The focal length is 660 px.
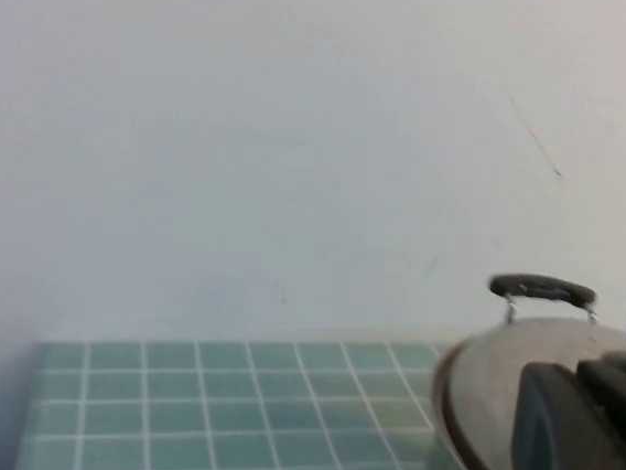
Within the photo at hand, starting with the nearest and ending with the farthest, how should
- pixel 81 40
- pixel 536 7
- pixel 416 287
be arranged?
1. pixel 81 40
2. pixel 536 7
3. pixel 416 287

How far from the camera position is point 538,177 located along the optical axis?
66.0 centimetres

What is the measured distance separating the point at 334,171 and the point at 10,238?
28.8 cm

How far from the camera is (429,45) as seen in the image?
0.579 metres

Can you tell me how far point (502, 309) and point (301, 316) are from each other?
0.736 ft

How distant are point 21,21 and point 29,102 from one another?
61 millimetres

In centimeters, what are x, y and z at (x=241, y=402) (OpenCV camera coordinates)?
(-6.2, 14.6, 57.8)

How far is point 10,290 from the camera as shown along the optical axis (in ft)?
1.940

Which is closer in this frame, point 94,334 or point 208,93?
point 208,93

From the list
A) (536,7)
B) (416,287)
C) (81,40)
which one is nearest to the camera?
(81,40)

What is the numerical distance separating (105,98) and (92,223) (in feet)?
0.366

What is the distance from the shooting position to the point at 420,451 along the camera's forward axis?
55.4cm

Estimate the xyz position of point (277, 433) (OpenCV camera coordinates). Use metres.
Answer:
(-0.030, 0.164, 0.548)

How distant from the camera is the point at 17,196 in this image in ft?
1.829

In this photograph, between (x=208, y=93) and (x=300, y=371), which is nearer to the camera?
(x=208, y=93)

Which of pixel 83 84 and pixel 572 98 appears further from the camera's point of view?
pixel 572 98

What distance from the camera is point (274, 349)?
2.154 ft

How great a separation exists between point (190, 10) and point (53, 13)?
0.333ft

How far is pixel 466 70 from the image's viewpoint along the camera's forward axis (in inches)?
23.45

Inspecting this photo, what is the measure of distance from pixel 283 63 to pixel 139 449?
0.331 m

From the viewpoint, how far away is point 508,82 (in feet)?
2.000

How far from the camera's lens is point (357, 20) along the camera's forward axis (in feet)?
1.823

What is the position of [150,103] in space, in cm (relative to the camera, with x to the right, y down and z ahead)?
(-13.4, -10.9, 54.8)
